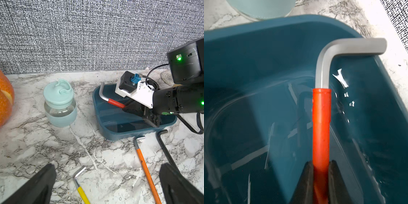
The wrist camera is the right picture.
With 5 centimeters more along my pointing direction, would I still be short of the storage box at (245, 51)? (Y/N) N
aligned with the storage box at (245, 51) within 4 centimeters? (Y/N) N
